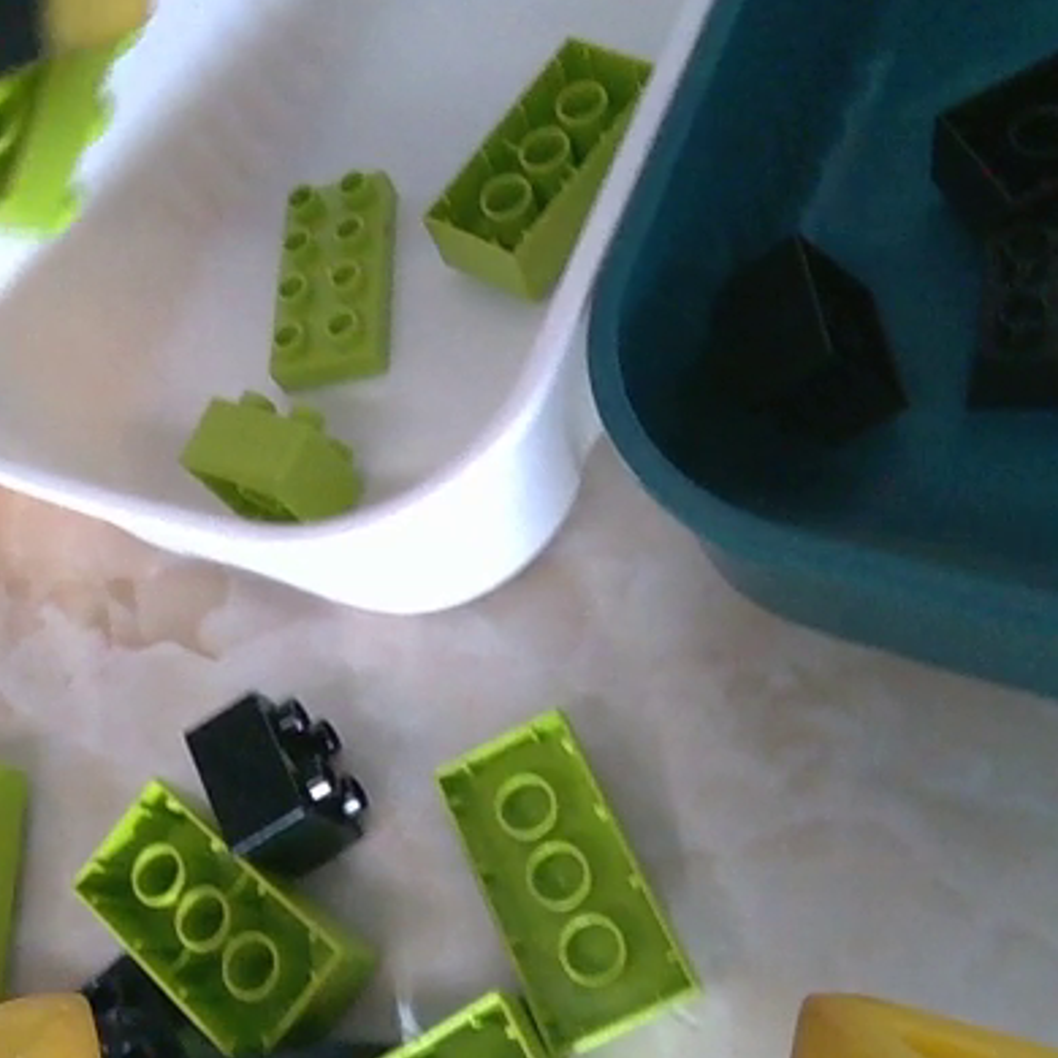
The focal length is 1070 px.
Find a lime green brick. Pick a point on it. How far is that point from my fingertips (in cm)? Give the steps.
Where the fingertips would meet: at (447, 1049), depth ≈ 9.3 cm
Lime green brick: at (598, 958), depth ≈ 20.8 cm
Forward = object depth - fingertip depth = 20.8 - 9.3 = 11.5 cm
Right of the fingertips ≈ 3.0 cm
Down from the fingertips ≈ 2.6 cm
Total distance = sqrt(forward^2 + right^2 + down^2) = sqrt(11.5^2 + 3.0^2 + 2.6^2) = 12.2 cm
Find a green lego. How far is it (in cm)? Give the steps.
Position in the image: (508, 221)
Edge pixels: (477, 278), (585, 44)
Size in the image = sqrt((585 - 477)^2 + (278 - 44)^2) = 258 px
Actual size ≈ 6.7 cm
Distance from the camera = focal length * actual size / size in the image = 1070 * 6.7 / 258 = 27.8 cm
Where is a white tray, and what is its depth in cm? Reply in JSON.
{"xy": [88, 348], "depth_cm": 29.7}
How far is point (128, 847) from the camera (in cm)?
24.5
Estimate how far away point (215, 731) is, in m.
0.232
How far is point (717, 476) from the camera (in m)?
0.240
